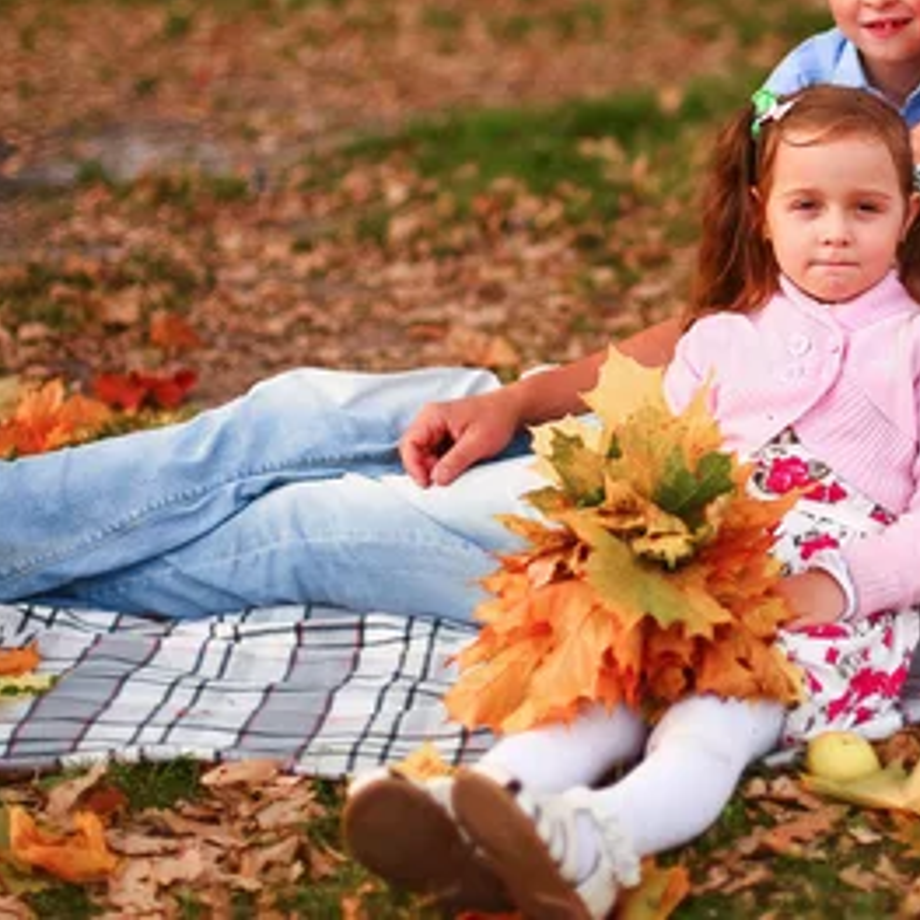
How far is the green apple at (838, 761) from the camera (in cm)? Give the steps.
Endpoints: (805, 757), (879, 758)
Physical size ≈ 11.8 cm
Size in pixels = √((879 - 805)² + (758 - 757)²) = 74 px
Focal length ≈ 2220 px
Distance = focal length · physical size / size in pixels = 2220 · 11.8 / 74 = 354.0 cm
